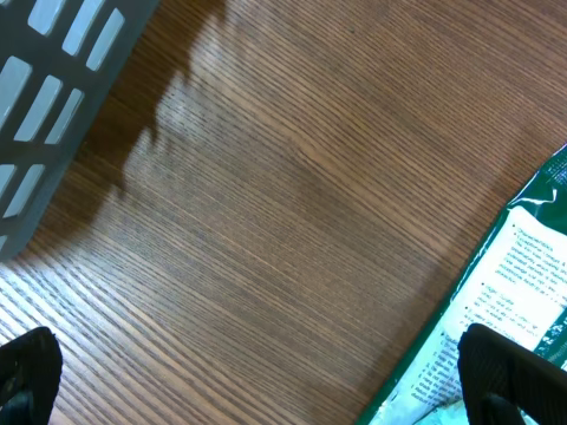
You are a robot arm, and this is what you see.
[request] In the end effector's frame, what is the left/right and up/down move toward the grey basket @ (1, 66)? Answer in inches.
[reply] It's 3.3 in left and 2.4 in up in the gripper's frame.
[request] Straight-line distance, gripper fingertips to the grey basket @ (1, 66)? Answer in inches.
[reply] 4.8 in in a straight line.
